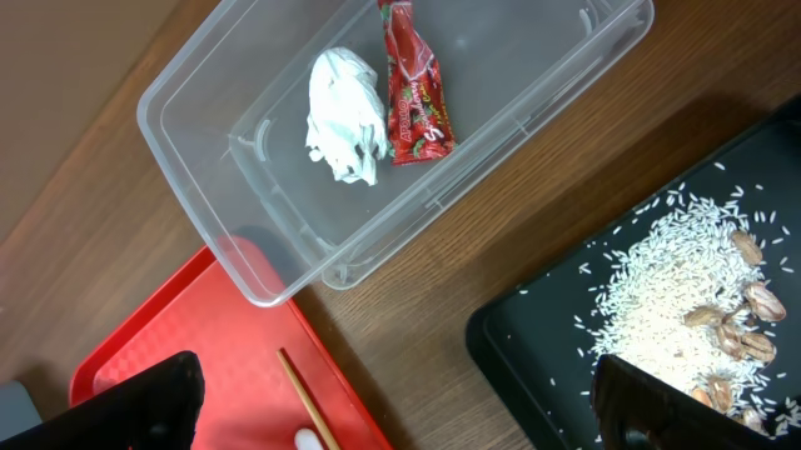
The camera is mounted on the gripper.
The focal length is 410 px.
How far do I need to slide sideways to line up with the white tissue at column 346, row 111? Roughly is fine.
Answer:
Should be 0.04 m to the left.
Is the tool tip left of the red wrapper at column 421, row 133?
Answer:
Yes.
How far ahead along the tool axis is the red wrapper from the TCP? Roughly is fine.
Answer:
Something like 0.24 m.
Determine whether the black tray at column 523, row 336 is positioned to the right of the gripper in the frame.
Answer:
Yes.
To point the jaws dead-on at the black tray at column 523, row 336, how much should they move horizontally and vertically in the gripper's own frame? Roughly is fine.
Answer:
It's 0.09 m to the right and 0.13 m down in the gripper's frame.
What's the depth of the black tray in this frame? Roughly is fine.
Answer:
Estimated at 0.31 m.
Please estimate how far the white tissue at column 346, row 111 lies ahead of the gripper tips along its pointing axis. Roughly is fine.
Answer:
Something like 0.25 m.
